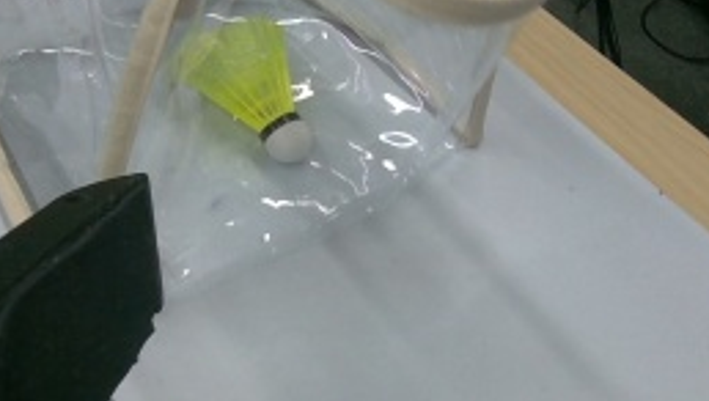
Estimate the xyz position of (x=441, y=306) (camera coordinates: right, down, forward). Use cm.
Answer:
(4.5, 5.4, 30.7)

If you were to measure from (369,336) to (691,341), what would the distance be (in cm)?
16.9

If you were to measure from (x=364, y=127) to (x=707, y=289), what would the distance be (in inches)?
8.64

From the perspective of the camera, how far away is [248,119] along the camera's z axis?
34.7 centimetres

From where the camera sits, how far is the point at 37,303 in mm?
63

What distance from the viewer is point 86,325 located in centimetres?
7.2

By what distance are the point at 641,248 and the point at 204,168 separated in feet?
0.836

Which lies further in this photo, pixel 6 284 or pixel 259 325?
pixel 259 325

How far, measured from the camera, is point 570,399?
0.284m

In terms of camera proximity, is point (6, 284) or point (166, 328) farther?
point (166, 328)

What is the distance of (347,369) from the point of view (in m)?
0.286

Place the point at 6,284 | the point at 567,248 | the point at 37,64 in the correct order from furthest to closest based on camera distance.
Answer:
the point at 37,64
the point at 567,248
the point at 6,284

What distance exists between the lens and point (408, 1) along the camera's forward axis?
0.461 feet

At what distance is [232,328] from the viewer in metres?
0.293

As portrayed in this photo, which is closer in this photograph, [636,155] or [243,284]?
[243,284]

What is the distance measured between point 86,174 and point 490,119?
0.802ft

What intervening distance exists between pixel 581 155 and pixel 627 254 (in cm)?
7.3

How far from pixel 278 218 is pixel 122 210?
25.1 cm

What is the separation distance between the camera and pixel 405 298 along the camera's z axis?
30.8 cm

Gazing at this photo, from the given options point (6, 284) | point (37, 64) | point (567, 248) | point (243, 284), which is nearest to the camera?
point (6, 284)

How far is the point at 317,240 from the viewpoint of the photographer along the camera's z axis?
32.4 cm

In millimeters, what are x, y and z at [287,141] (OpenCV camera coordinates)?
(-38, -34, 345)

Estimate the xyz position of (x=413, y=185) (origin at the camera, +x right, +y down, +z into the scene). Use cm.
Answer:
(3.5, -0.9, 35.1)
